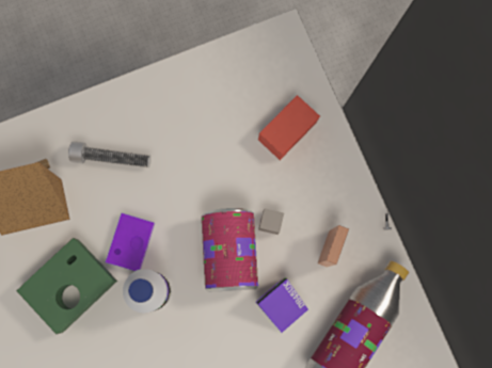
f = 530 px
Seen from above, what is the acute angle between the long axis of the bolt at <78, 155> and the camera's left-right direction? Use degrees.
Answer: 7°.
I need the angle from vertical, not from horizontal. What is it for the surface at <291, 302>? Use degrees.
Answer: 52°.
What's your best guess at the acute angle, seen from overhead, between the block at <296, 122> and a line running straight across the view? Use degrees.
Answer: 46°.
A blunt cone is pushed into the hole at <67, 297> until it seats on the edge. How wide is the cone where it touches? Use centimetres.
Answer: 3 cm.
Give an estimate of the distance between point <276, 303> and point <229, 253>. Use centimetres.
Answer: 10 cm.
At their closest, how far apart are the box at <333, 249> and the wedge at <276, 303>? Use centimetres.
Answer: 5 cm.
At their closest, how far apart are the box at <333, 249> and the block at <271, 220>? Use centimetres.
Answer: 7 cm.
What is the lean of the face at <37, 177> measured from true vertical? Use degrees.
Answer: 31°.
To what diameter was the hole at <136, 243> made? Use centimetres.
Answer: 2 cm.
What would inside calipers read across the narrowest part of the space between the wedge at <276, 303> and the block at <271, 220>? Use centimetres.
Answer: 6 cm.
